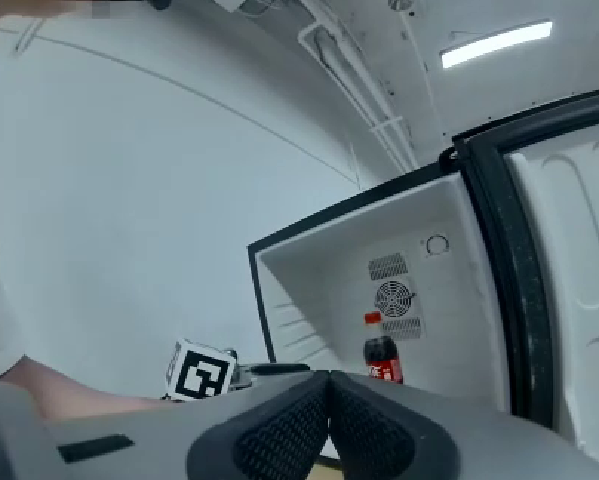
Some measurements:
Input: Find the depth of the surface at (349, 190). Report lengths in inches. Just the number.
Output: 84.1
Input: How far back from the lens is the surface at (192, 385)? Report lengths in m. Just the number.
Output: 0.212
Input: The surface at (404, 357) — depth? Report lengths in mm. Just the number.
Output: 431
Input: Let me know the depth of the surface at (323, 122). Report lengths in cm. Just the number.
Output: 211.7
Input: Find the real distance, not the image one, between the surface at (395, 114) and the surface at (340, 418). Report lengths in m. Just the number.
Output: 2.851
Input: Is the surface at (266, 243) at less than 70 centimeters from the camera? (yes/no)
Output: Yes.
